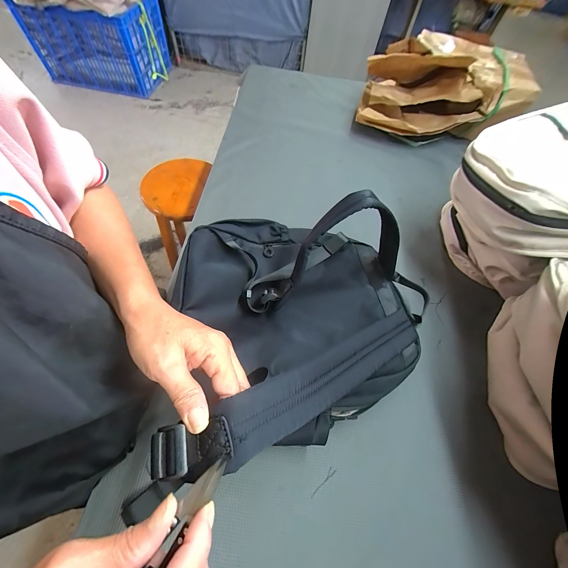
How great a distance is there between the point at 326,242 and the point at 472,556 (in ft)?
1.576

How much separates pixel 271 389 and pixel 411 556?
0.318 metres

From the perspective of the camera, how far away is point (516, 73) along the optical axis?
25.48 inches

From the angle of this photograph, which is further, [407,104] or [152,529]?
[407,104]

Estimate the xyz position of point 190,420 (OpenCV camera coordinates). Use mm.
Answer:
(-64, 93, 175)

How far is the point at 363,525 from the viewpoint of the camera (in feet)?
1.061

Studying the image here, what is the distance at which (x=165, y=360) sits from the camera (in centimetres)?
17.2

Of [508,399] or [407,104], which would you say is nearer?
[508,399]

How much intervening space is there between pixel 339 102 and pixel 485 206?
0.847m

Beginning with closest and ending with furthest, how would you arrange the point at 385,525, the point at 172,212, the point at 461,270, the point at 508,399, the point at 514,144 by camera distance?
the point at 385,525, the point at 508,399, the point at 514,144, the point at 461,270, the point at 172,212

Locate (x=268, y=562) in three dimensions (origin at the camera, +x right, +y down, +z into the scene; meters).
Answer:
(-0.019, 0.327, 0.301)

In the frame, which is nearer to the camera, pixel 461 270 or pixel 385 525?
pixel 385 525

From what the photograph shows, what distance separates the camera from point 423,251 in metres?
0.553

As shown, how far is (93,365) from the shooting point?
0.207 metres

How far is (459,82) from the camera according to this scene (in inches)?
26.50

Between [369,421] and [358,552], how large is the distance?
145 millimetres

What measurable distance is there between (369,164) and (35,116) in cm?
72.2

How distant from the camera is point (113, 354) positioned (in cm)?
22.4

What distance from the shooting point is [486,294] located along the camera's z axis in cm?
50.3

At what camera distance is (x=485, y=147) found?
17.50 inches

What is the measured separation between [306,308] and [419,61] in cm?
77.1

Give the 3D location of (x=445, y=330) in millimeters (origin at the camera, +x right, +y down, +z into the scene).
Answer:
(301, 87, 478)

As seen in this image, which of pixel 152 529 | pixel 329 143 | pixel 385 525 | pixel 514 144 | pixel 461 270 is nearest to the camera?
pixel 152 529
